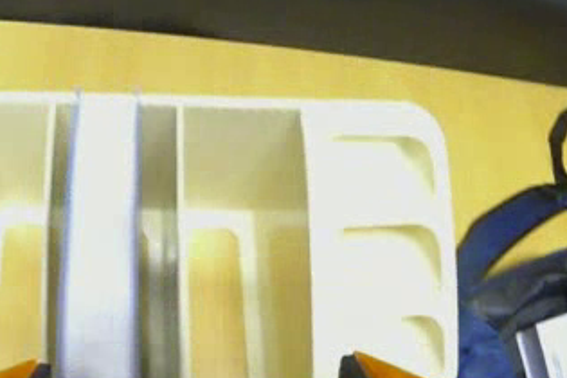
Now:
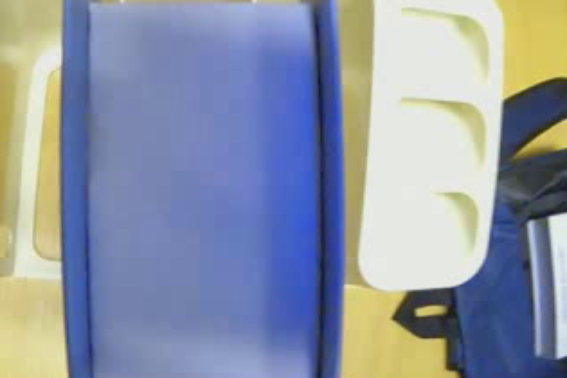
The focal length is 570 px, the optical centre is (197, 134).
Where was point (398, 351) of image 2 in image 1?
out of view
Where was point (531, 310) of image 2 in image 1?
out of view
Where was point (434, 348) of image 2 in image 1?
out of view
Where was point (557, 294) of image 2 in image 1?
out of view
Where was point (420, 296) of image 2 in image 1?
out of view
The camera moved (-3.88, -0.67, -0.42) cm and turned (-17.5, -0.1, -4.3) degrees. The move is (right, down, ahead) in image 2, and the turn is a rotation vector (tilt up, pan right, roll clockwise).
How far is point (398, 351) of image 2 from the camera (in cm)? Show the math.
Same point in image 1: out of view, so can't triangulate
Depth: about 46.3 cm
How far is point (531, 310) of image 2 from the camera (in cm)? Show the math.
Same point in image 1: out of view, so can't triangulate
Depth: about 46.3 cm
